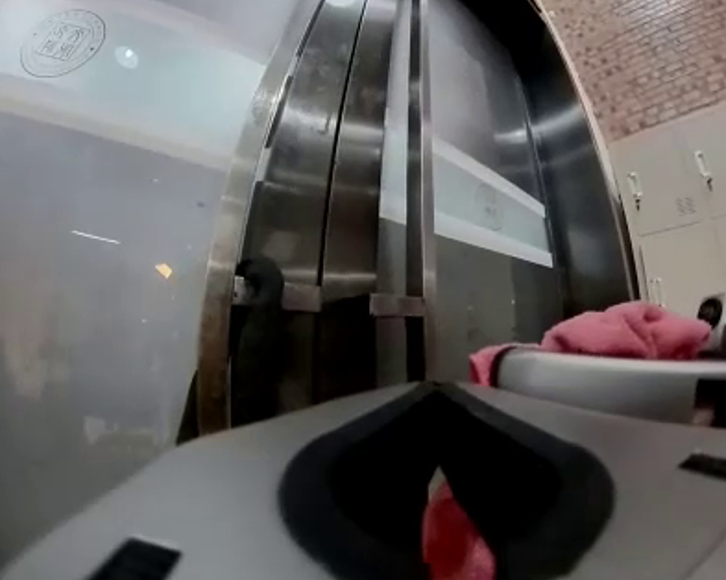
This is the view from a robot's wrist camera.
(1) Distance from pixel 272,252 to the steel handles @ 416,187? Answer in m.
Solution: Approximately 0.224 m.
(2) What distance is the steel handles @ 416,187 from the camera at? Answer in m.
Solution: Depth: 0.390 m.
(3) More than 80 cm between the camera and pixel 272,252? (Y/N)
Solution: N.
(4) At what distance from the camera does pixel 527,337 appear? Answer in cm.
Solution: Looks like 66.1 cm.
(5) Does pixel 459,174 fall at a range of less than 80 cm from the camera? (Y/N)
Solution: Y.
